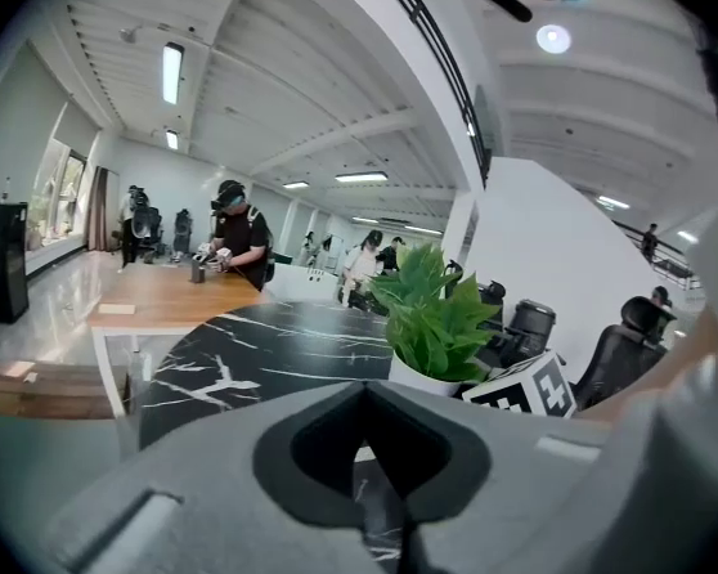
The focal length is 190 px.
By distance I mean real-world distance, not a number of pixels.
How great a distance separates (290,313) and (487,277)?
12.125 ft

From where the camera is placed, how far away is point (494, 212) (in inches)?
124.40

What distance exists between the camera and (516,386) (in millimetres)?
121

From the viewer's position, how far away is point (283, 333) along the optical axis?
0.410 meters

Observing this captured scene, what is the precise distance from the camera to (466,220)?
263.4cm

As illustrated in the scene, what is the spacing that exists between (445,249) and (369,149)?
197.3 cm

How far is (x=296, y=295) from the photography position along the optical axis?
420.7 cm

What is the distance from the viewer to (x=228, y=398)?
0.655 feet

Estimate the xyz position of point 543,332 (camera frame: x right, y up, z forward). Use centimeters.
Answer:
(252.9, -62.1, 200.8)

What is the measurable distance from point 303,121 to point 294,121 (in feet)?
0.513

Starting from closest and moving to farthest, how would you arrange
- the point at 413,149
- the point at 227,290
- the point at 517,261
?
1. the point at 227,290
2. the point at 413,149
3. the point at 517,261

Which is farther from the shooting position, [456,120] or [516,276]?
[516,276]

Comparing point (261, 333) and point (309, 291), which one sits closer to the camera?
point (261, 333)

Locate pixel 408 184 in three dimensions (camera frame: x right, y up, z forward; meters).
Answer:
(1.003, 2.106, 3.656)

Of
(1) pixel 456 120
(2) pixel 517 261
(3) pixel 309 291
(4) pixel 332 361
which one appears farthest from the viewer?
(3) pixel 309 291

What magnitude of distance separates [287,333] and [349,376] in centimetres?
17.4

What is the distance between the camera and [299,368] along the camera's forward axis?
31.1cm

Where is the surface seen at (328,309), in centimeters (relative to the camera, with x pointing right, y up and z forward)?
(-10.6, -7.9, 67.5)

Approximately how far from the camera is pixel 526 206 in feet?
9.110

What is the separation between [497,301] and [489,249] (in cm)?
179.5

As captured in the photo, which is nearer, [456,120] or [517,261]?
[456,120]

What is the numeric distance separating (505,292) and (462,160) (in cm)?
168.1

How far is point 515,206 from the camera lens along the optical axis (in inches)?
114.66
